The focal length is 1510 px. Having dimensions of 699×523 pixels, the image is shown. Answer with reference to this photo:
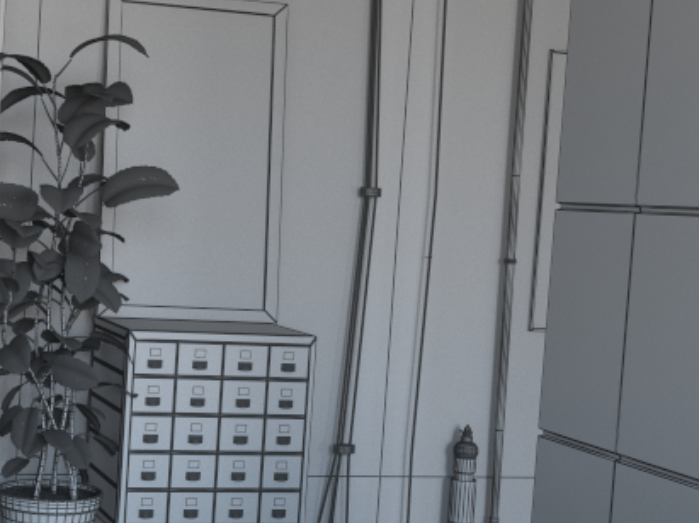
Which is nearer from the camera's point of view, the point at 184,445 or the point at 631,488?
the point at 631,488

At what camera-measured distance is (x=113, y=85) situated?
5.95 m

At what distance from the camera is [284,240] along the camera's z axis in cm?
684

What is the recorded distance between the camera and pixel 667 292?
488 cm

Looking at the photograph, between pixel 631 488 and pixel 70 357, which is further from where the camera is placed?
pixel 70 357

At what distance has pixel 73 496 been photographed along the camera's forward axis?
19.2 ft

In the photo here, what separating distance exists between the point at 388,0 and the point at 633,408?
2.67 m

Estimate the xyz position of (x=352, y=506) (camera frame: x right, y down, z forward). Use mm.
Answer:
(14, 1145, 7045)

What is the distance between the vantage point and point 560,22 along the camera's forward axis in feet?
24.0

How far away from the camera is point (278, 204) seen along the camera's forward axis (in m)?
6.69

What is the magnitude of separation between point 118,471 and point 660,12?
2.69 meters

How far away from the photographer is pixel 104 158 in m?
6.39

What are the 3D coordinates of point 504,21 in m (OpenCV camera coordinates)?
(0.71, -1.12, 7.19)

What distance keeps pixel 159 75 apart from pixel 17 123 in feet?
2.12

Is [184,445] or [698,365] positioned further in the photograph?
[184,445]

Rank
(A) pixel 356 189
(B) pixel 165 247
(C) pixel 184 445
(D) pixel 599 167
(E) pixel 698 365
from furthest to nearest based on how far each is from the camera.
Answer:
(A) pixel 356 189
(B) pixel 165 247
(C) pixel 184 445
(D) pixel 599 167
(E) pixel 698 365

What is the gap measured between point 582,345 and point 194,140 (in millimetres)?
2098

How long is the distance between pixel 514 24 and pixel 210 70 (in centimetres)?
152

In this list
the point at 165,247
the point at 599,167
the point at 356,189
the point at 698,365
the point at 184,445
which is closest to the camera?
the point at 698,365

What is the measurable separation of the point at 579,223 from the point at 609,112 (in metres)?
0.40

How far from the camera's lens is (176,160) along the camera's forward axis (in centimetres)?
653

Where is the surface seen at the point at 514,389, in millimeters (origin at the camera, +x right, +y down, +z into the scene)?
(781, 615, 7328)

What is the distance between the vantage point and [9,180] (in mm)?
6347
